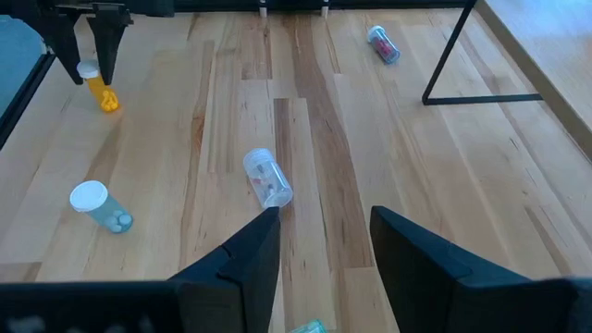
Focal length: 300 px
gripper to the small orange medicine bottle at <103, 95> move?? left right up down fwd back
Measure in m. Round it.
0.25 to the left; 0.01 up; 0.27 forward

